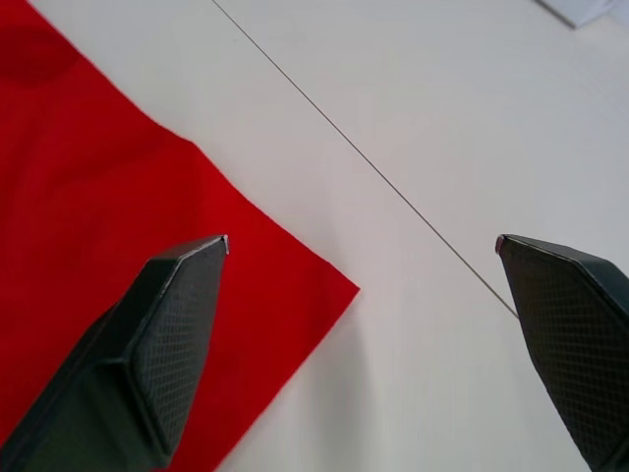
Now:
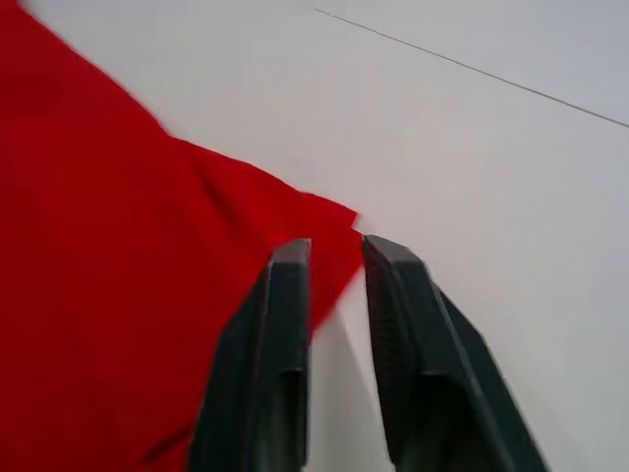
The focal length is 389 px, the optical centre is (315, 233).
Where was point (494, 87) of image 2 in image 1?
[398, 229]
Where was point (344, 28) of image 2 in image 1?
[257, 73]
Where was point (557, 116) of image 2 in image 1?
[449, 295]
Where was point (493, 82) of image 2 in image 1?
[399, 220]
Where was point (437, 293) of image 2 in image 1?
on the gripper
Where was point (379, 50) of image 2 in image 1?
[288, 128]
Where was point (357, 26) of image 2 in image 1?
[273, 74]
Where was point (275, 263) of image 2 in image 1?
on the gripper
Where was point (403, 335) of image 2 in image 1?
on the gripper
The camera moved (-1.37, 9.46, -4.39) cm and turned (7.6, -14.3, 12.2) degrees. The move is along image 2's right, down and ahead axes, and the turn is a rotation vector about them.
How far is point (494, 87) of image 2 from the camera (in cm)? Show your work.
In image 1: (398, 229)
Lens distortion: small
With the camera's turn undone = (398, 229) rotated by (-7.6, 14.3, -12.2) degrees = (510, 252)
Disparity in y = 252 − 87 = 165 px
Pixels from centre = 252 − 233 = 19 px
Depth = (focal length × move down − pixels from centre × move ahead) / disparity = (389 × 9.46 − 19 × (-4.39)) / 165 = (3679.94 − (-83.41)) / 165 = 3763.35 / 165 = 22.8 cm
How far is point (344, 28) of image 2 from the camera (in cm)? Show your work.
In image 1: (257, 73)
Lens distortion: small
With the camera's turn undone = (257, 73) rotated by (-7.6, 14.3, -12.2) degrees = (329, 137)
Disparity in y = 137 − 28 = 109 px
Pixels from centre = 137 − 233 = -96 px
Depth = (focal length × move down − pixels from centre × move ahead) / disparity = (389 × 9.46 − (-96) × (-4.39)) / 109 = (3679.94 − 421.44) / 109 = 3258.5 / 109 = 29.9 cm
